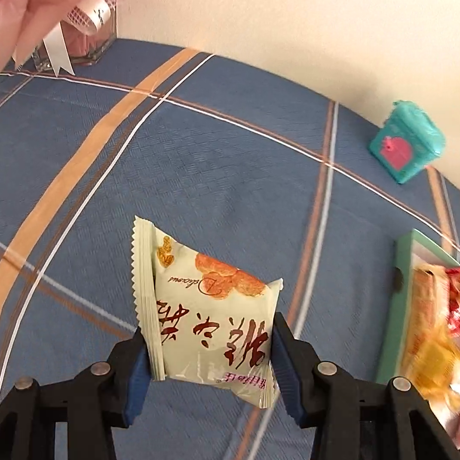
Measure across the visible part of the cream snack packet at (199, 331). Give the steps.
Real size ≈ 5.0 cm
Endpoints: (187, 380), (218, 260)
Apparent size = √((218 - 187)² + (380 - 260)²) = 124 px
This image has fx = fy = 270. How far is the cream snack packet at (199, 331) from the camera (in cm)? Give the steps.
Distance from the camera = focal length · real size / apparent size = 270 · 5.0 / 124 = 10.9 cm
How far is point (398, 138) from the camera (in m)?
0.241
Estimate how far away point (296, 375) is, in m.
0.075
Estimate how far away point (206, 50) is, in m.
0.323
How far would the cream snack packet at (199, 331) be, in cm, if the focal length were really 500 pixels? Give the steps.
Distance from the camera = focal length · real size / apparent size = 500 · 5.0 / 124 = 20.2 cm
